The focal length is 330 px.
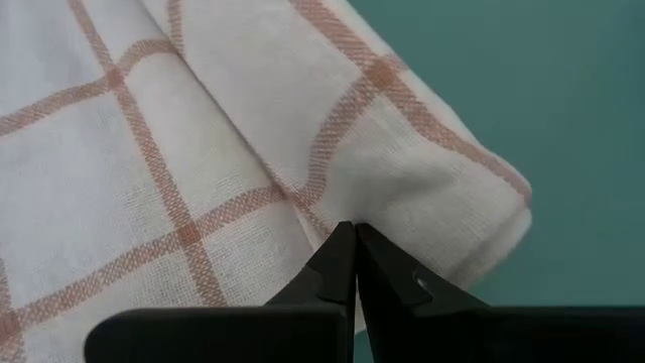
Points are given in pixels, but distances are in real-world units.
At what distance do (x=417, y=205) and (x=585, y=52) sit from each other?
114 mm

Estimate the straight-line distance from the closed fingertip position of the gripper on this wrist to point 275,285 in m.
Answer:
0.03

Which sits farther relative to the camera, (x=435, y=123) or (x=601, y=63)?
(x=601, y=63)

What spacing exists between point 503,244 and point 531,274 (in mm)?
39

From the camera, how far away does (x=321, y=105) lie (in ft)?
0.34

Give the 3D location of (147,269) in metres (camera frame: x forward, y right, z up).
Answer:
(0.115, -0.063, -0.030)

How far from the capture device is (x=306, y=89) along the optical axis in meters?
0.11

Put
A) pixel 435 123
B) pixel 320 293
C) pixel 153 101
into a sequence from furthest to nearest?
pixel 153 101 > pixel 435 123 > pixel 320 293

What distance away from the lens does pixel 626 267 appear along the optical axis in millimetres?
124

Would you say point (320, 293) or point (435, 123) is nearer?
point (320, 293)

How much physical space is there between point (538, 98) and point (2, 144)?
21.6 centimetres

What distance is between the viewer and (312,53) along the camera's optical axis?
104 mm

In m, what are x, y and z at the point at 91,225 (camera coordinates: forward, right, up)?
(0.120, -0.087, -0.015)

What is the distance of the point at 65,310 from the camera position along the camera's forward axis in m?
0.11

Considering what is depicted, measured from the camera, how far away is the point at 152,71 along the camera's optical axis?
0.13 metres

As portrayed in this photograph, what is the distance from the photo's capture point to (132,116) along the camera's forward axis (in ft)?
0.42

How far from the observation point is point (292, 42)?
106 millimetres

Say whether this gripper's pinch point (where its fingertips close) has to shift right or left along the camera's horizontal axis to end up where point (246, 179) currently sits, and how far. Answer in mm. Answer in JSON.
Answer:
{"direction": "left", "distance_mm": 39}

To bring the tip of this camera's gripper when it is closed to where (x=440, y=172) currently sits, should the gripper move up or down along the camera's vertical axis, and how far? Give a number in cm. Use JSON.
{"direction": "up", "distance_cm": 2.3}

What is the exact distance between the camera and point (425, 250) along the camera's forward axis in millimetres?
97

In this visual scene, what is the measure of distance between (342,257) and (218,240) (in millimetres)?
55

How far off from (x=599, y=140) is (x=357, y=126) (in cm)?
10.8

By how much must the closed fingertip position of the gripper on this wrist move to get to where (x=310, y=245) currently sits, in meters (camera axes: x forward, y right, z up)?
(0.008, -0.015, -0.003)

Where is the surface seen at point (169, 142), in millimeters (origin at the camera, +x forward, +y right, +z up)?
(124, -59, 16)

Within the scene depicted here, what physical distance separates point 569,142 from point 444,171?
0.07 m

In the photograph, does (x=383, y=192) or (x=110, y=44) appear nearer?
(x=383, y=192)

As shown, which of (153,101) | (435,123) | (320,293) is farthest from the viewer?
(153,101)
